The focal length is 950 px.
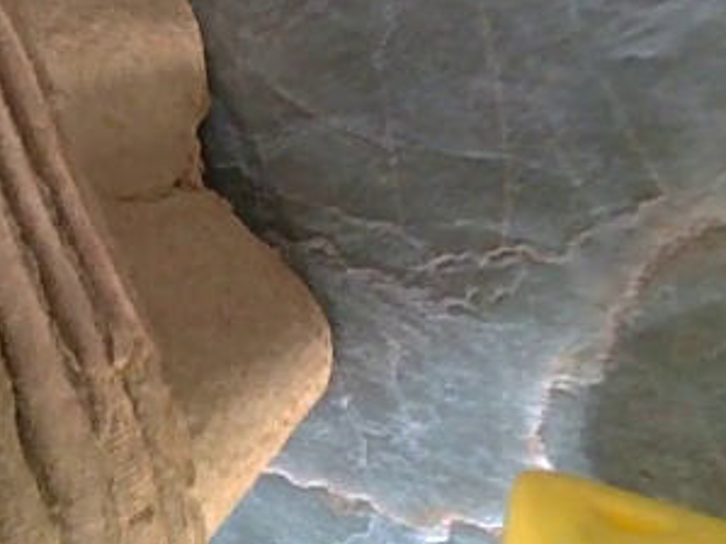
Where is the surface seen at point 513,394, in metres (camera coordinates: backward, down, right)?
(-0.109, 0.013, 0.016)

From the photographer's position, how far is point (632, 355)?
0.320 ft

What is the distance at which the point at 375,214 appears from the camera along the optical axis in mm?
112

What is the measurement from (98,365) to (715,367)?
0.055m

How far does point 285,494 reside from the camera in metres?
0.144

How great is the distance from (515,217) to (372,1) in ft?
0.091

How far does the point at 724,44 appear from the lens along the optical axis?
0.265 ft

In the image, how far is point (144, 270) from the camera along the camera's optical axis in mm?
103

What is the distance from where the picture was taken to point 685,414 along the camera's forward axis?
3.77 inches

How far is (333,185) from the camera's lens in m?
0.115

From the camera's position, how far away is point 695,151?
0.086 metres

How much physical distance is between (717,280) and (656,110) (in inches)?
0.63

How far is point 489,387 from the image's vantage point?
111mm

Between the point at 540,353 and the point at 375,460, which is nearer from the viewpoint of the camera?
the point at 540,353

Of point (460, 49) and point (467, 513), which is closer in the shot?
point (460, 49)

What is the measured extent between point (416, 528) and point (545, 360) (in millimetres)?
35

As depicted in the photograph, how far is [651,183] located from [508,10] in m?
0.021

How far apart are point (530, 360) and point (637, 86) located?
3.3 centimetres

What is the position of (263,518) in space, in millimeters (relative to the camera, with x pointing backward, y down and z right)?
(-149, 37, -16)

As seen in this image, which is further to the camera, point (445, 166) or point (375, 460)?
point (375, 460)

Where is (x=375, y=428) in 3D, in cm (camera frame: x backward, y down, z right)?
(-12.5, 2.0, 0.1)
